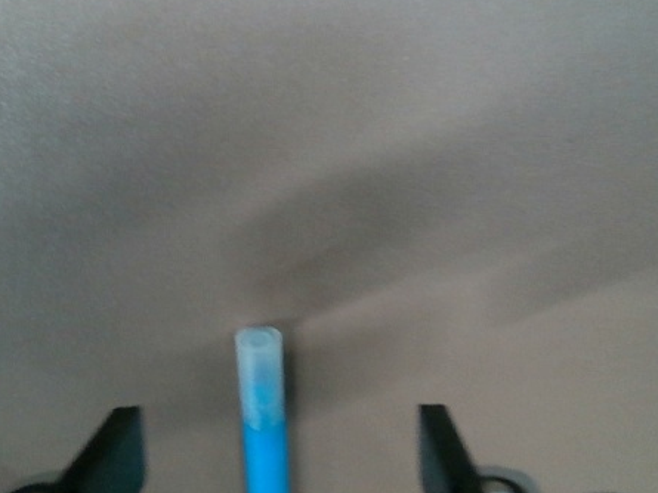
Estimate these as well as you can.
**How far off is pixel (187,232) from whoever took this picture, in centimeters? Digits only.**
18.4

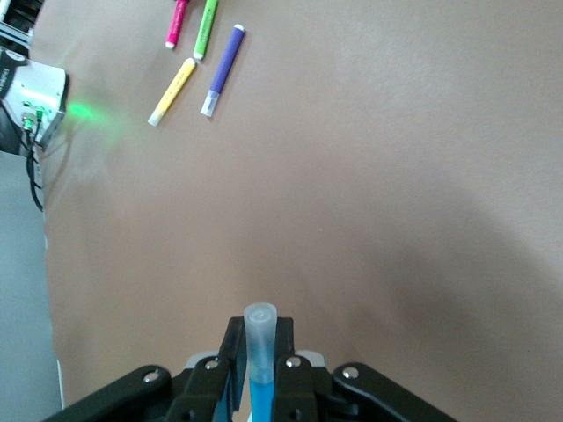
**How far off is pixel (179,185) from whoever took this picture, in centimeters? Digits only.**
51.4

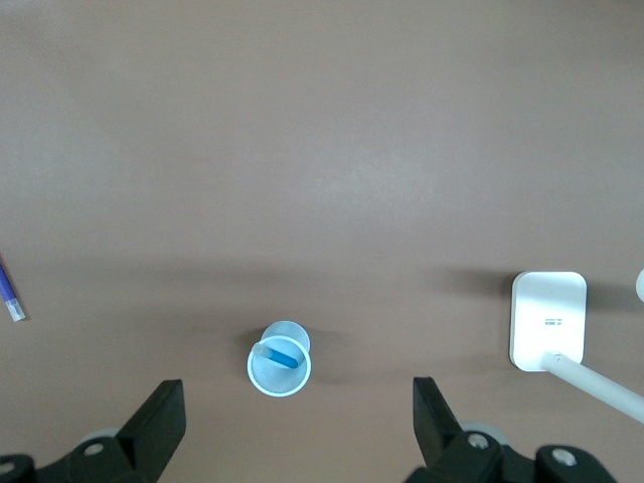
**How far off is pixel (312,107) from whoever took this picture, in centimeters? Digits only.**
62.1

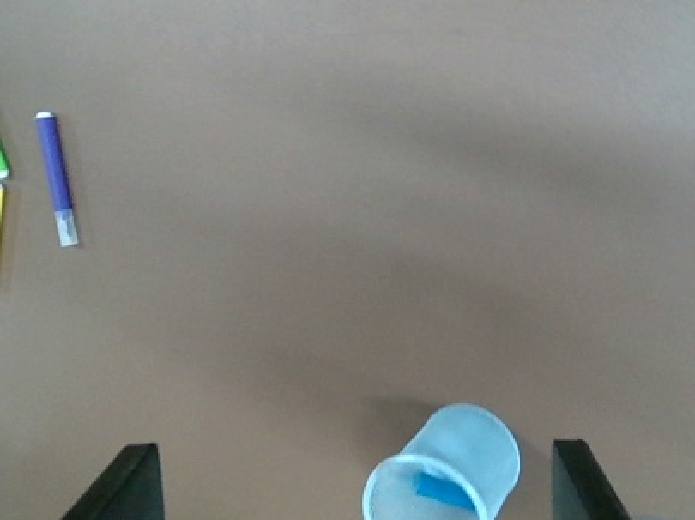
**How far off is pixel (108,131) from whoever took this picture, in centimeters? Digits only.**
63.5

